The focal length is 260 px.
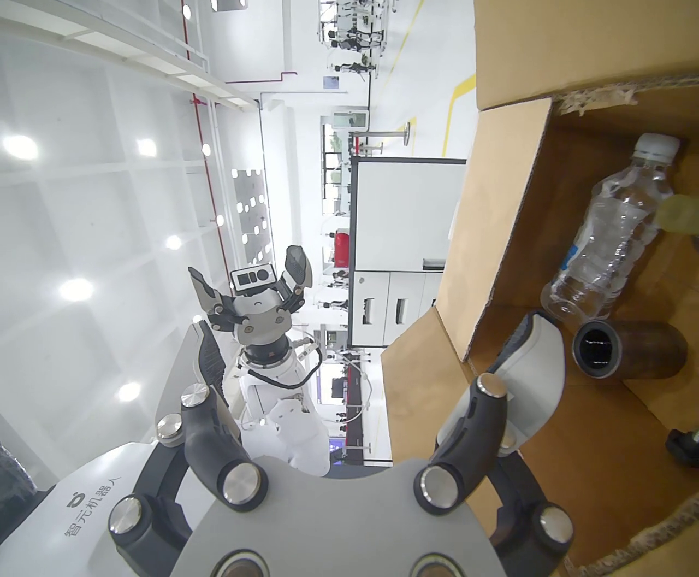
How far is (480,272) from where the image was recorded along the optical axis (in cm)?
25.2

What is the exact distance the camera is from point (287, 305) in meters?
0.328

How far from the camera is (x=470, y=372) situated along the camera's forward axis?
26.9 cm

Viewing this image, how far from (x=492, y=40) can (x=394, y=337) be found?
947 millimetres

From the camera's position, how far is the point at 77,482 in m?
0.328

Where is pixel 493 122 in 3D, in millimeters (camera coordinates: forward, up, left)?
(227, 159, -140)

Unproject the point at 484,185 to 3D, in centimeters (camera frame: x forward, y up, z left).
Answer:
(24.8, 10.8, -14.1)

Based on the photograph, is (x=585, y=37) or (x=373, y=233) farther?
(x=373, y=233)

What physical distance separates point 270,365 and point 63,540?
0.907 feet

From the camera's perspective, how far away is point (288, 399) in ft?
1.405

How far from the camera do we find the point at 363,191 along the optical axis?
0.822 metres

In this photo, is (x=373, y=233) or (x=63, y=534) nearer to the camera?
(x=63, y=534)

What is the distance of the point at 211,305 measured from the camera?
30.3cm

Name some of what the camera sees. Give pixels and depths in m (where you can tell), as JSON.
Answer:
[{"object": "dark cylinder", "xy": [628, 350], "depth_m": 0.205}, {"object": "clear plastic bottle", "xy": [610, 217]}]

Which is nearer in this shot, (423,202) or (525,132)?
(525,132)

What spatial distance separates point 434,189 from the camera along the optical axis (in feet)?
2.666

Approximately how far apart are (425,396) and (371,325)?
29.45 inches
